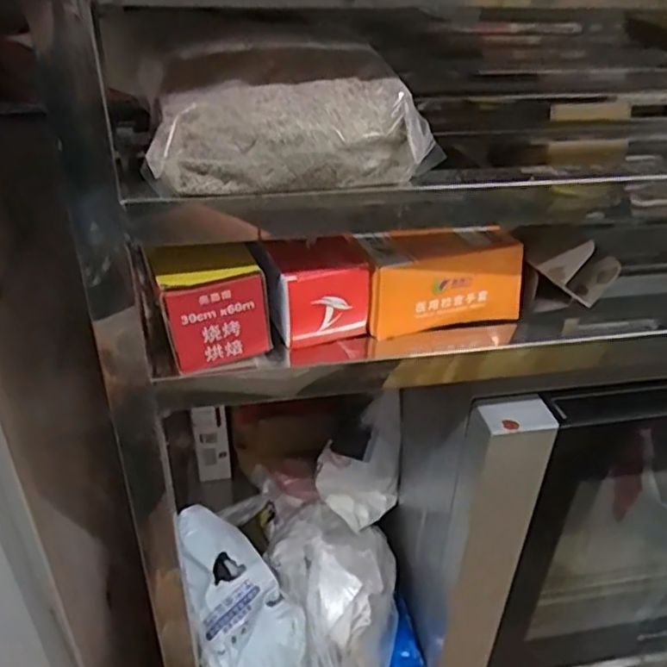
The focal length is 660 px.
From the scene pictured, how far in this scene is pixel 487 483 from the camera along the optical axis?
1.906ft

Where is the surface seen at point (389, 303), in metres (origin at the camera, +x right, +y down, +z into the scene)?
(0.041, -0.022, 0.485)

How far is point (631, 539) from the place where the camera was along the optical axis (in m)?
0.858

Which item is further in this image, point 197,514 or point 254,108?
point 197,514

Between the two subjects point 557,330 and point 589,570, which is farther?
point 589,570

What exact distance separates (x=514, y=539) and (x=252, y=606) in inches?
11.44

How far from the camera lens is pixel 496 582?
2.200 ft

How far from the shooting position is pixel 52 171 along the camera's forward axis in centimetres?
56.8

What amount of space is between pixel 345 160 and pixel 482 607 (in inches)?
20.63

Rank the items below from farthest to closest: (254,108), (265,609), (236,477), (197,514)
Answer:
1. (236,477)
2. (197,514)
3. (265,609)
4. (254,108)

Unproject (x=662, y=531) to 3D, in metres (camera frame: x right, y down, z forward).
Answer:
(0.417, 0.251, 0.836)

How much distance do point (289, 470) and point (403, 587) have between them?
26.5cm

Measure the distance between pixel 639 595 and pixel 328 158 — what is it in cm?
77.2

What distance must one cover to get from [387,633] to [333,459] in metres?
0.214

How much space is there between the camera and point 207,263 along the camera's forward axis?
43.1cm

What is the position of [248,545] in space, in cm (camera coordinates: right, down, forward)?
(-10.0, 25.0, 77.4)

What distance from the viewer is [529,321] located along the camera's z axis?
0.535 metres

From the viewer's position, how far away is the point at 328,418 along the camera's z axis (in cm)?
95.9

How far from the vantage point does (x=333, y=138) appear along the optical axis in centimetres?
38.2

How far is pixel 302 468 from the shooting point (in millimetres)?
1013

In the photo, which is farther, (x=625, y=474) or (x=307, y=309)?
(x=625, y=474)

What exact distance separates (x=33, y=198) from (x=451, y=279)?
38.1 cm

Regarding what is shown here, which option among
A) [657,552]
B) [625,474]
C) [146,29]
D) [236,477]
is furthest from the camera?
[236,477]
